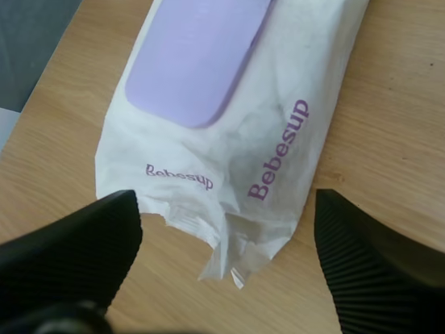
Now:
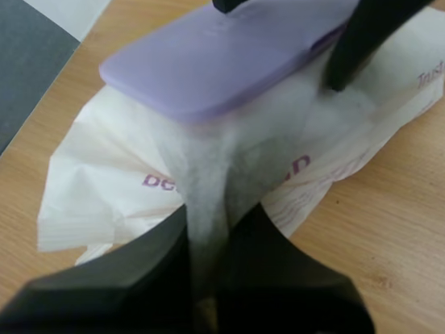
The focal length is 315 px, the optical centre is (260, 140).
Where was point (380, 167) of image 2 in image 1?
[345, 76]
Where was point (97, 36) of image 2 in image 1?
out of view
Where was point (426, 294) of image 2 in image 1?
[373, 187]
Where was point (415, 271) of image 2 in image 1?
[366, 167]
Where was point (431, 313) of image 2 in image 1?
[376, 202]
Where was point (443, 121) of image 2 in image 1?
[410, 27]
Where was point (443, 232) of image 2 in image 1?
[396, 132]
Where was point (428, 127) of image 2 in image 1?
[394, 34]
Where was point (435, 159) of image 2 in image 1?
[397, 65]
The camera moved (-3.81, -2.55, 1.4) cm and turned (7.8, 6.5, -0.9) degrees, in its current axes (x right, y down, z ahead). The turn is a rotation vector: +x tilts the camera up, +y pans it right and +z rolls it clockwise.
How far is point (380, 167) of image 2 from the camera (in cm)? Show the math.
In image 1: (345, 76)
Lens distortion: small
Corrected for the turn = (345, 76) rotated by (-7.8, -6.5, 0.9) degrees = (307, 122)
Parallax in x = 307 - 380 = -73 px
Pixels from centre = 307 - 260 = 47 px
Depth = (focal length · move right - pixels from centre · move ahead) / parallax = (315 · (-3.81) - 47 · 1.4) / (-73) = (-1200.15 - 65.8) / (-73) = -1265.95 / (-73) = 17.3 cm
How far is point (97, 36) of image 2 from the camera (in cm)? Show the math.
In image 1: out of view, so can't triangulate
Depth by eye ≈ 36.2 cm
